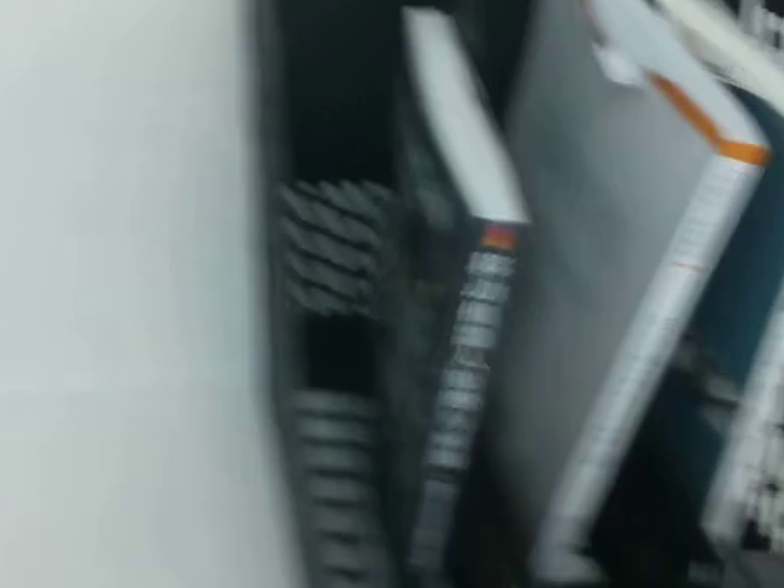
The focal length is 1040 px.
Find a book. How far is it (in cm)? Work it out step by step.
Location: (637, 155)
Edges: (541, 580), (662, 20)
Apparent span = sqrt((662 - 541)^2 + (580 - 20)^2) = 573 px
True span: about 25.0 cm
Distance from the camera = focal length * true span / apparent span = 1040 * 25.0 / 573 = 45.4 cm
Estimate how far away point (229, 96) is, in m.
0.523
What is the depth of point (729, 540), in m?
0.474
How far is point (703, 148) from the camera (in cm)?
37.4
